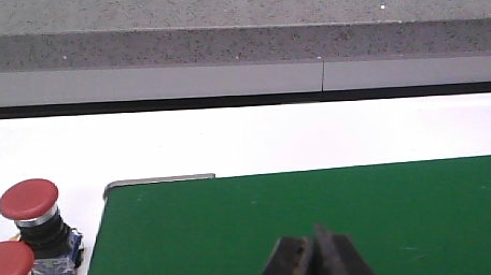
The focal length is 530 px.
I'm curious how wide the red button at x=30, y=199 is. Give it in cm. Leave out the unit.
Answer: 3.7
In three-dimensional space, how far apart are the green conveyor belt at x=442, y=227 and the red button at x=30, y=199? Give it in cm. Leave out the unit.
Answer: 28.0
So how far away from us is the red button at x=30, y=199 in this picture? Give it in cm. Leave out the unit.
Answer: 36.4
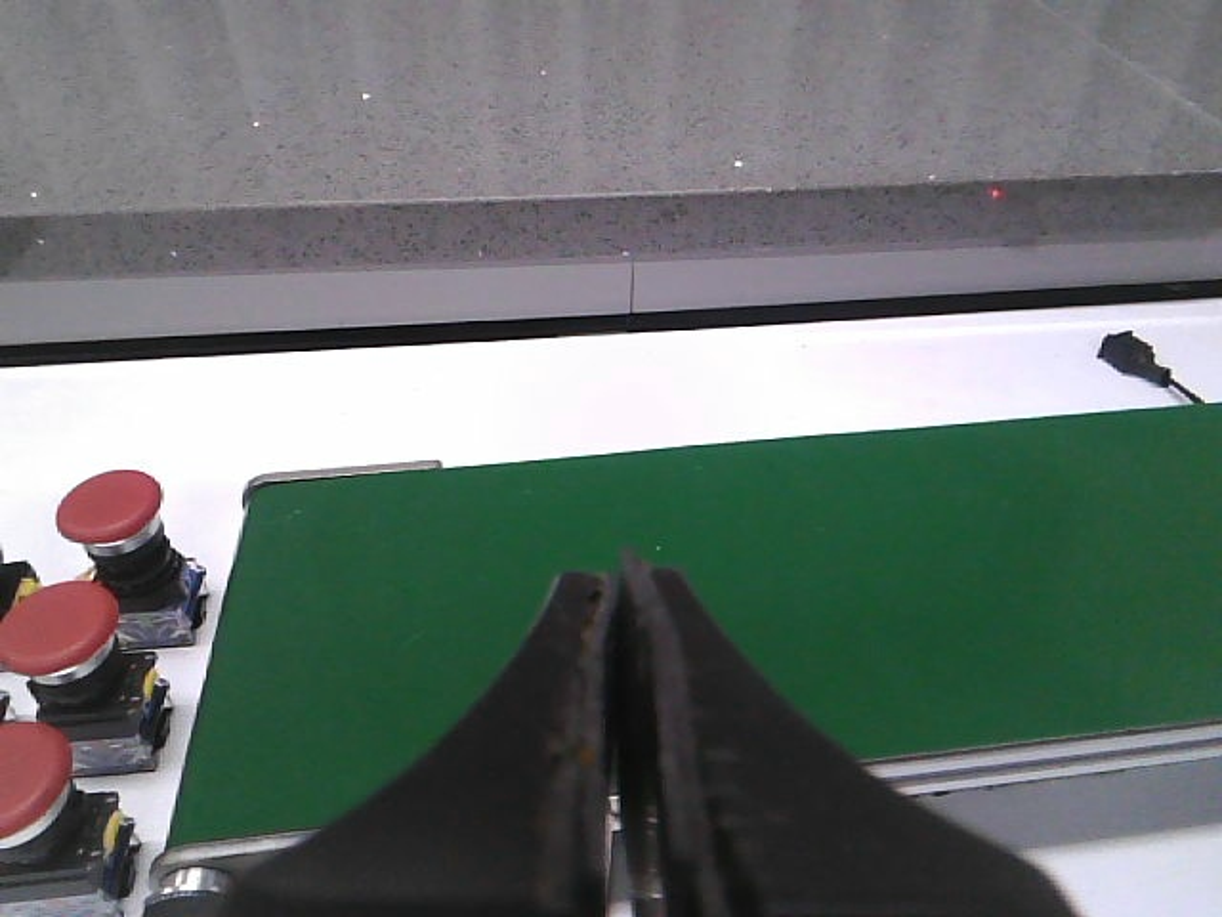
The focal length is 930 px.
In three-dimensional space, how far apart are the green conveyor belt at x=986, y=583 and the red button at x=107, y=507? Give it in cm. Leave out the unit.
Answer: 33.2
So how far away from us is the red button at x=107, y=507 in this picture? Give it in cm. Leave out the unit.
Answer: 36.3
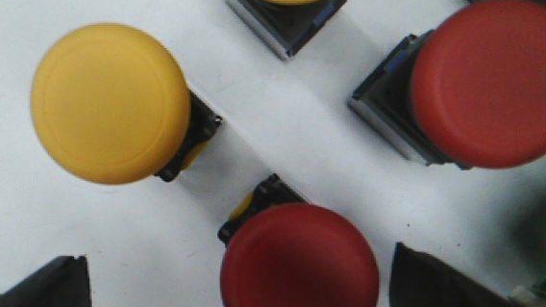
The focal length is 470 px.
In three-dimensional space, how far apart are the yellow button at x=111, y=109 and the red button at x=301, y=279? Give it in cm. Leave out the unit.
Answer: 6.0
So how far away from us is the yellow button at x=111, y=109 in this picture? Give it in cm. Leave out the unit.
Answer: 11.0
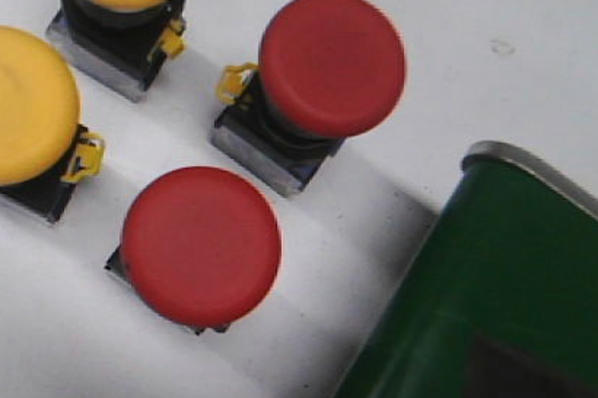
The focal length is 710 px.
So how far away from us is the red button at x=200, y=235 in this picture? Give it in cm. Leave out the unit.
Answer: 16.6
